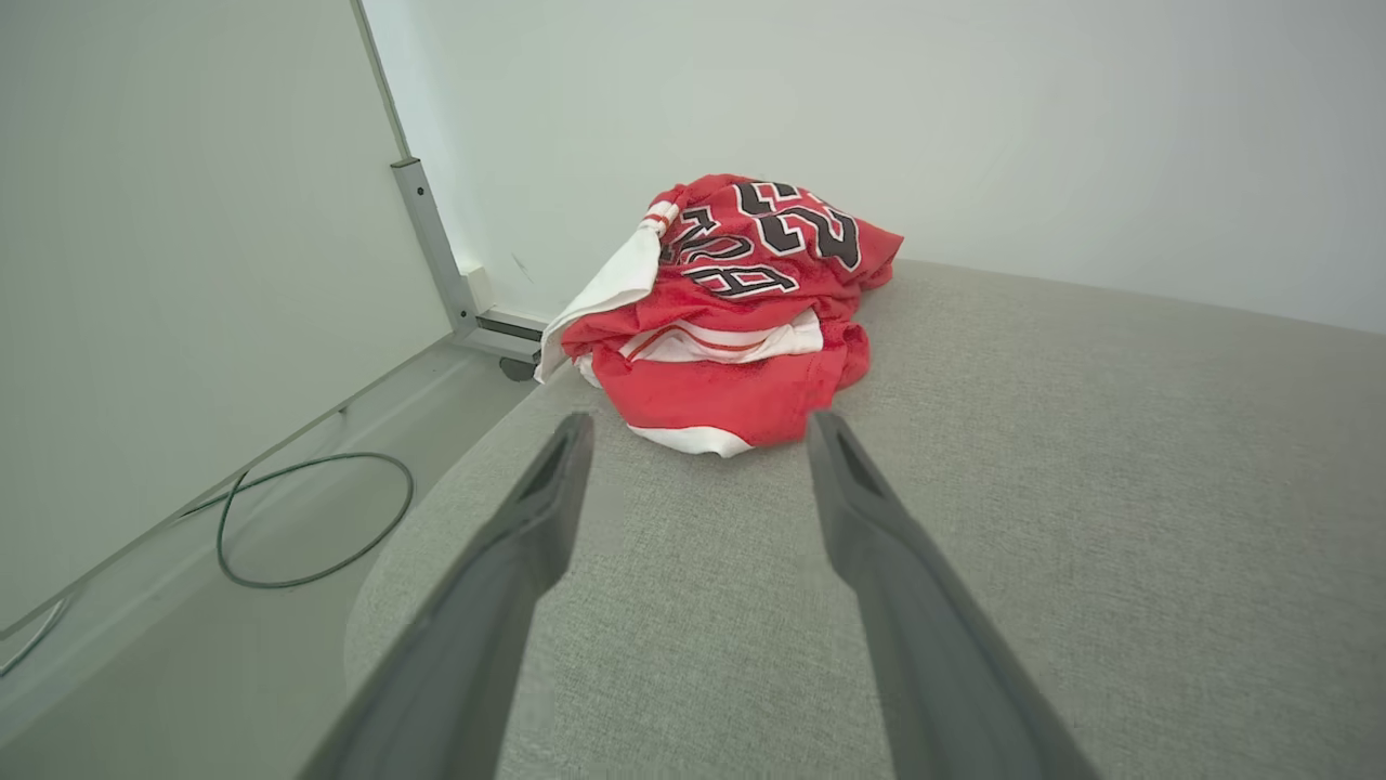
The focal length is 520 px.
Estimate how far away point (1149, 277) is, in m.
0.563
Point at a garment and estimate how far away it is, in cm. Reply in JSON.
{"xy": [709, 332], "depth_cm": 32.4}
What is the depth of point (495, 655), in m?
0.065
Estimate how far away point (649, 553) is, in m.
0.264
